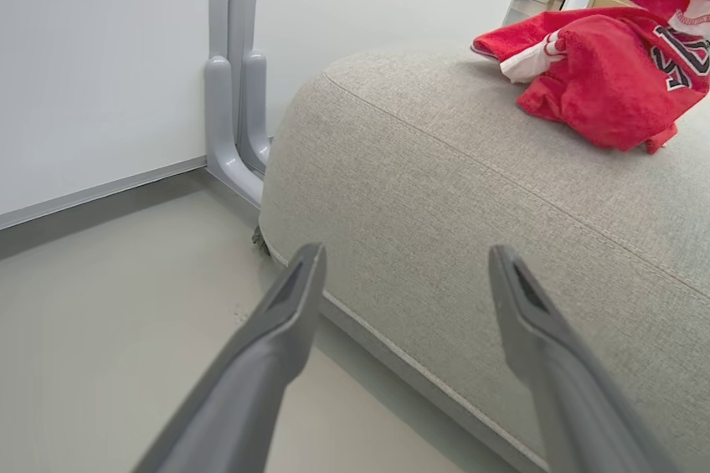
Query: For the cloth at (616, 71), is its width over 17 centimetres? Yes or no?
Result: no
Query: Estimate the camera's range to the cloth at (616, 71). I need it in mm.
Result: 316
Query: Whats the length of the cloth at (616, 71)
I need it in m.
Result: 0.177
